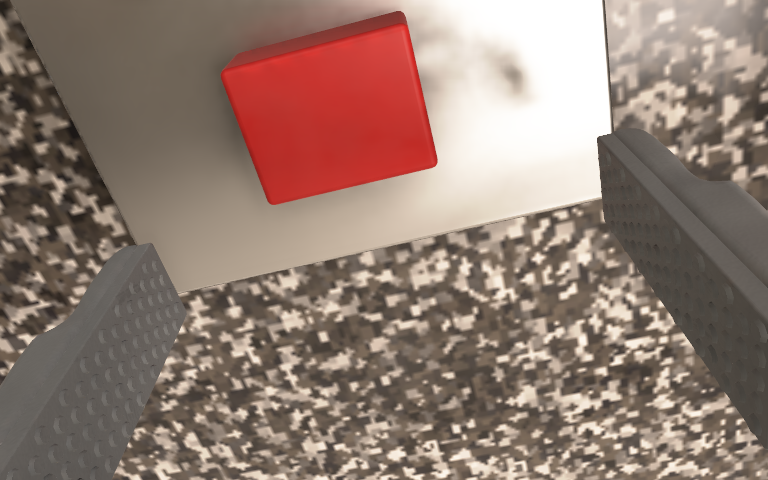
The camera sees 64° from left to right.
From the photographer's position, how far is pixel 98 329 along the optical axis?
118mm

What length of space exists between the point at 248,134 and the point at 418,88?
4.7 centimetres

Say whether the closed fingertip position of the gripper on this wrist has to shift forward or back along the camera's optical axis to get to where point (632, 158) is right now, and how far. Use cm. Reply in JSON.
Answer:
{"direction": "back", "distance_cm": 2.4}

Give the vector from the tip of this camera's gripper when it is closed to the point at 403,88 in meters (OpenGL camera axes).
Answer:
(0.007, 0.037, -0.013)

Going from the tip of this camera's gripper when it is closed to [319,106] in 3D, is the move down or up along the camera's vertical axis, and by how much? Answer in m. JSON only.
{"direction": "up", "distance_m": 0.033}

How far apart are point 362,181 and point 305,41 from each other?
0.040m

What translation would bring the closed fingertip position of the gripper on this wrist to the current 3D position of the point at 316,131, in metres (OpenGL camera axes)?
(-0.016, 0.027, -0.019)

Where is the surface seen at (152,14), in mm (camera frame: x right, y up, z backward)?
(-64, 63, -171)

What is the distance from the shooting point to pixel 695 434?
0.278 m

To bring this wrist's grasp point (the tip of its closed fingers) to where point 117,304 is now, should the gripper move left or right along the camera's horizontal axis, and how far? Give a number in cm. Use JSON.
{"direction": "left", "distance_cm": 5.3}

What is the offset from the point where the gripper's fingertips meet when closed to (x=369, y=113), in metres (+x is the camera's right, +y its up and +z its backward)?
(-0.002, 0.031, -0.016)

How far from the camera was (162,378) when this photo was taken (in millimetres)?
258

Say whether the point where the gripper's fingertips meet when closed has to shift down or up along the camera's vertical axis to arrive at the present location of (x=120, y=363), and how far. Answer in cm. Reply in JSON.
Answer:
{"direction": "down", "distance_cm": 2.7}

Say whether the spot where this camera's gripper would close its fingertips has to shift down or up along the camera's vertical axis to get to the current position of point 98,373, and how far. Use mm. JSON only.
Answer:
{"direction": "down", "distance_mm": 27}

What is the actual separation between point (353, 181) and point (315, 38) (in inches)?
1.55

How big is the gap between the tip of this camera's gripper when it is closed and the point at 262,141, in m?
0.044

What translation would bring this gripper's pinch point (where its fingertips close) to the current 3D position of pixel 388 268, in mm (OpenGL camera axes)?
(3, -13, -87)

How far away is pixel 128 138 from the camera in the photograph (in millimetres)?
188

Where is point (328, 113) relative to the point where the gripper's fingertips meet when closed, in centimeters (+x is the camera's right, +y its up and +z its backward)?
(-1.3, 3.1, -1.6)

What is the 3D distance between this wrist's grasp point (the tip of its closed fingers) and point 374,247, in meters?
0.062
